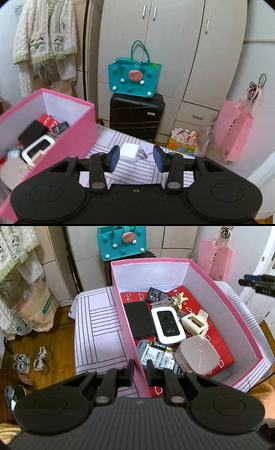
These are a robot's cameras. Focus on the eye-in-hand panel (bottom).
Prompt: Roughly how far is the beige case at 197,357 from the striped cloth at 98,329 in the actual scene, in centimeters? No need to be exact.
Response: 21 cm

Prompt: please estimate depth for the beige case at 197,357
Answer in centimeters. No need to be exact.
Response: 20 cm or so.

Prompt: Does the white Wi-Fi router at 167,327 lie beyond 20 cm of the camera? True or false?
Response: true

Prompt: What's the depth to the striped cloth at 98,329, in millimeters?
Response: Close to 282 mm.

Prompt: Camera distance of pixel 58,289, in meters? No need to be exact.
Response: Close to 0.98 m.

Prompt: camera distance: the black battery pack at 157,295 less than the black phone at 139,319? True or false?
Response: false

